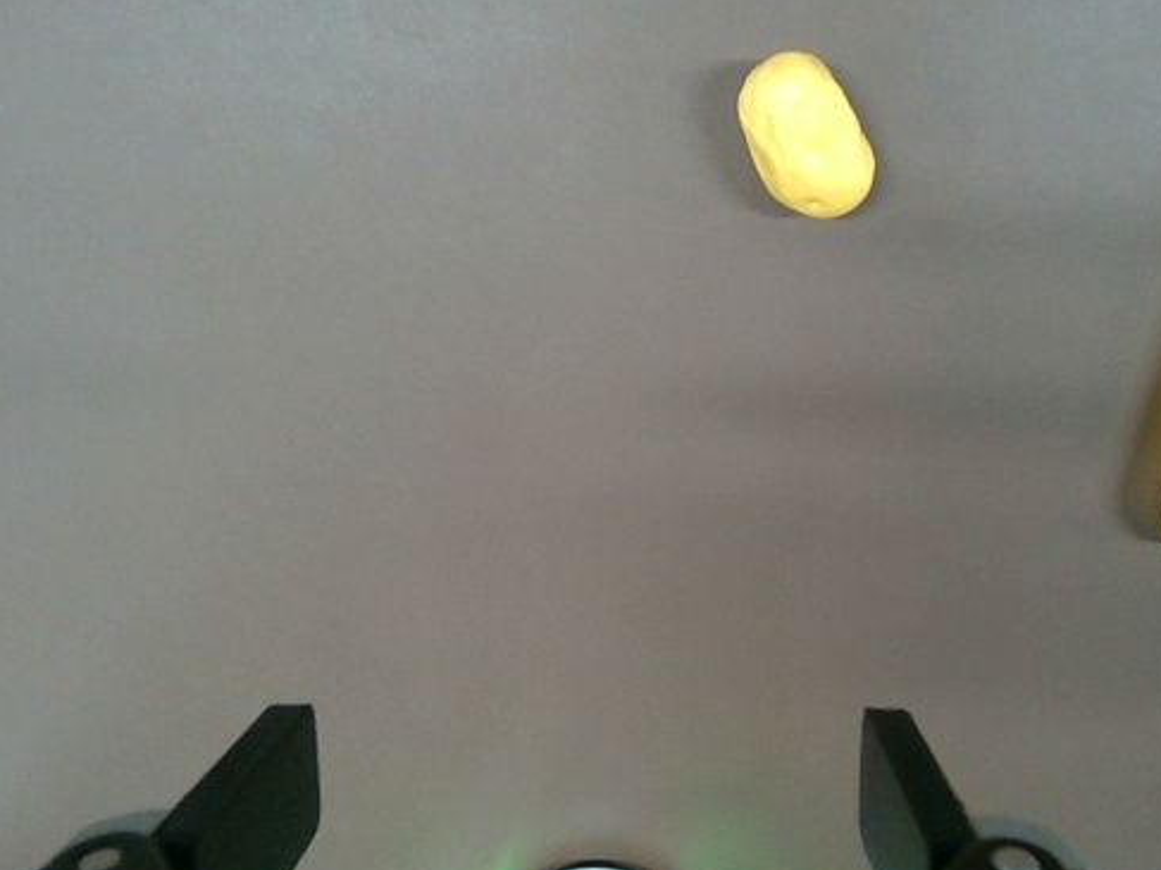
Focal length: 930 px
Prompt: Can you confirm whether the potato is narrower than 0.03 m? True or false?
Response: false

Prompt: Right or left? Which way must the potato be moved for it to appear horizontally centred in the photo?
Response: left

